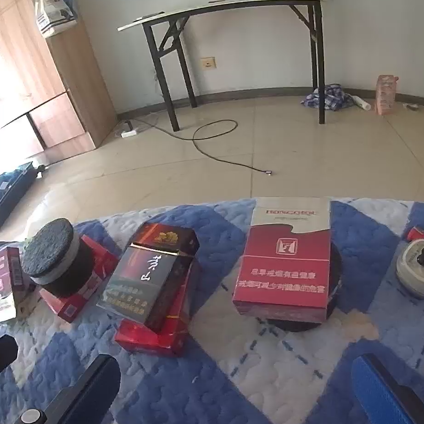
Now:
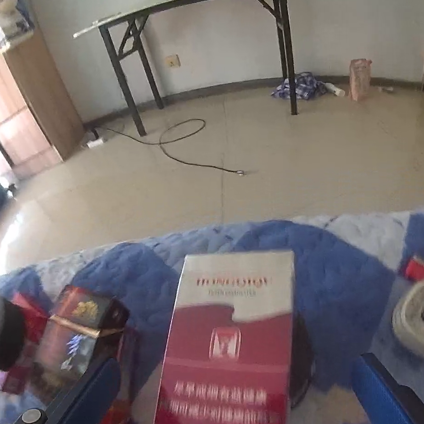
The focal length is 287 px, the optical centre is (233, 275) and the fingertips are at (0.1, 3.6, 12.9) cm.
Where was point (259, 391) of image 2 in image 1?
[310, 273]
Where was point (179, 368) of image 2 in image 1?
[255, 259]
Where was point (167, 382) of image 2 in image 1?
[245, 269]
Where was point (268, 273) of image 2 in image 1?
[315, 208]
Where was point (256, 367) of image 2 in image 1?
[308, 259]
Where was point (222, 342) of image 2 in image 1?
[285, 245]
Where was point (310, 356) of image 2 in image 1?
[340, 269]
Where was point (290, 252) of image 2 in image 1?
[327, 198]
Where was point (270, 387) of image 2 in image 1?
[318, 270]
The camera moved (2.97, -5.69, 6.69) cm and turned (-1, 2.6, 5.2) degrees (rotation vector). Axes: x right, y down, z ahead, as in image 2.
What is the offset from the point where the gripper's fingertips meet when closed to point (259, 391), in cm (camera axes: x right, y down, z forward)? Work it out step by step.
Match in image 1: (310, 273)
Lens distortion: small
Corrected for the turn = (310, 273) rotated by (1, -2.6, -5.2) degrees = (296, 262)
Parallax in y = 262 − 391 = -129 px
Pixels from centre = 262 − 275 = -13 px
Depth = (focal length × move down − pixels from centre × move ahead) ÷ parallax = (287 × (-5.69) − (-13) × 6.69) ÷ (-129) = (-1633.03 − (-86.97)) ÷ (-129) = -1546.06 ÷ (-129) = 12.0 cm
Right of the camera ≈ 1.1 cm
Down from the camera ≈ 5.1 cm
From the fingertips = (right, down, depth) − fingertips = (1.1, 5.1, 12.0) − (0.1, 3.6, 12.9) = (1.0, 1.5, -0.9) cm
Between the fingers? maybe
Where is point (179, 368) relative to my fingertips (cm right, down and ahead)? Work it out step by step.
Match in image 1: (255, 259)
Lens distortion: small
Corrected for the turn = (255, 259) rotated by (1, -2.6, -5.2) degrees = (240, 253)
Parallax in y = 253 − 368 = -115 px
Pixels from centre = 253 − 275 = -22 px
Depth = (focal length × move down − pixels from centre × move ahead) ÷ parallax = (287 × (-5.69) − (-22) × 6.69) ÷ (-115) = (-1633.03 − (-147.18)) ÷ (-115) = -1485.85 ÷ (-115) = 12.9 cm
Right of the camera ≈ -2.6 cm
Down from the camera ≈ 4.4 cm
From the fingertips = (right, down, depth) − fingertips = (-2.6, 4.4, 12.9) − (0.1, 3.6, 12.9) = (-2.7, 0.8, 0.0) cm
Between the fingers? maybe
